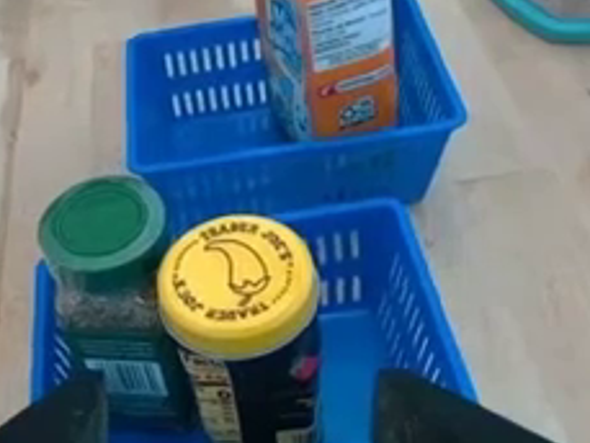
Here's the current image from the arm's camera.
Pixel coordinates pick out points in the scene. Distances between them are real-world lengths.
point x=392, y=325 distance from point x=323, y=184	3.1 inches
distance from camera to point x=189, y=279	10.1 inches
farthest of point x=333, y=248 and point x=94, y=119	Point x=94, y=119
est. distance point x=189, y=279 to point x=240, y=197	5.4 inches
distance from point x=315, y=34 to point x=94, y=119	7.5 inches
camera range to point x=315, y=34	14.1 inches
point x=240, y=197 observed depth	15.4 inches
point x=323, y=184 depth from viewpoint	15.6 inches
